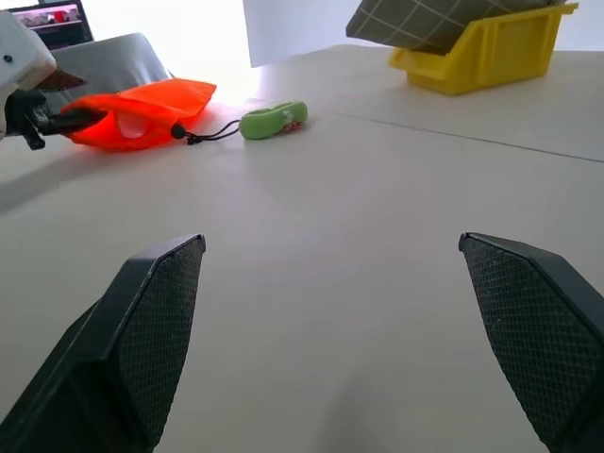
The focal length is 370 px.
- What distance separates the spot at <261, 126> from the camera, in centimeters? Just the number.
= 37.9
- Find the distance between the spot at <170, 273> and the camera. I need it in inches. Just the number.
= 3.1
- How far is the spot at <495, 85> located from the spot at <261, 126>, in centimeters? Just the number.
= 27.8
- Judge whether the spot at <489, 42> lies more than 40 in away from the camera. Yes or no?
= no
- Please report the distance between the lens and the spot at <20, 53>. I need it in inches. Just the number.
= 11.6
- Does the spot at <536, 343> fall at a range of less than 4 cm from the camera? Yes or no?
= no
